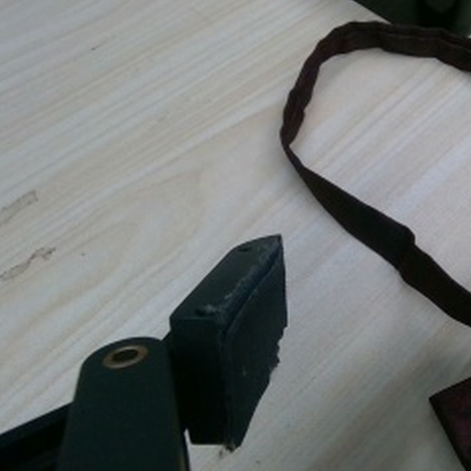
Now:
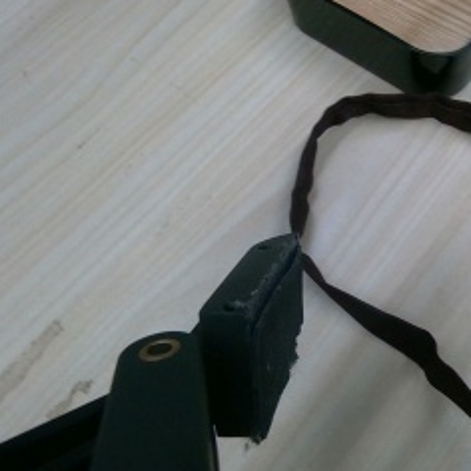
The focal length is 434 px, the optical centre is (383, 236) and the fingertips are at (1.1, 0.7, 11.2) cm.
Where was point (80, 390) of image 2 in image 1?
[41, 255]
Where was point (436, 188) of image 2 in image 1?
[431, 115]
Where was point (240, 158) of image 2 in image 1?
[245, 72]
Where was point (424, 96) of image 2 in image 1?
[427, 30]
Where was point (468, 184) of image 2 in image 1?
[462, 115]
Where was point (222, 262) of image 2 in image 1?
[210, 157]
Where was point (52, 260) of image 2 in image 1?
[43, 138]
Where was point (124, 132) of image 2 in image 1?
[138, 42]
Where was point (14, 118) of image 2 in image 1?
[37, 20]
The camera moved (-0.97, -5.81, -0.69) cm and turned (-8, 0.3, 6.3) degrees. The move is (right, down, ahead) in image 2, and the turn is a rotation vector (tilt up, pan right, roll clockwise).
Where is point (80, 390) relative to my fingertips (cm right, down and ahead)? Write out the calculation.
In image 1: (41, 255)
Lens distortion: small
With the camera's turn undone = (41, 255) rotated by (8, -0.3, -6.3) degrees = (39, 232)
Disparity in y = 232 - 390 = -158 px
Pixels from centre = 232 - 236 = -4 px
Depth = (focal length * move down - pixels from centre * move ahead) / disparity = (434 * (-5.81) - (-4) * (-0.69)) / (-158) = (-2521.54 - 2.76) / (-158) = -2524.3 / (-158) = 16.0 cm
Right of the camera = (x - centre x) * depth / focal length = (80 - 383) * 16.0 / 434 = -11.2 cm
Down from the camera = (y - centre y) * depth / focal length = (390 - 236) * 16.0 / 434 = 5.7 cm
From the fingertips = (right, down, depth) - fingertips = (-11.2, 5.7, 16.0) - (1.1, 0.7, 11.2) = (-12.3, 5.0, 4.8) cm
Between the fingers? no
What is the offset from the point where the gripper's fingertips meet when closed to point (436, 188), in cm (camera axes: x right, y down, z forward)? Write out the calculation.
In image 1: (431, 115)
Lens distortion: small
With the camera's turn undone = (431, 115) rotated by (8, -0.3, -6.3) degrees = (413, 42)
Disparity in y = 42 - 188 = -146 px
Pixels from centre = 42 - 236 = -194 px
Depth = (focal length * move down - pixels from centre * move ahead) / disparity = (434 * (-5.81) - (-194) * (-0.69)) / (-146) = (-2521.54 - 133.86) / (-146) = -2655.4 / (-146) = 18.2 cm
Right of the camera = (x - centre x) * depth / focal length = (436 - 383) * 18.2 / 434 = 2.2 cm
Down from the camera = (y - centre y) * depth / focal length = (188 - 236) * 18.2 / 434 = -2.0 cm
From the fingertips = (right, down, depth) - fingertips = (2.2, -2.0, 18.2) - (1.1, 0.7, 11.2) = (1.1, -2.7, 7.0) cm
Between the fingers? no
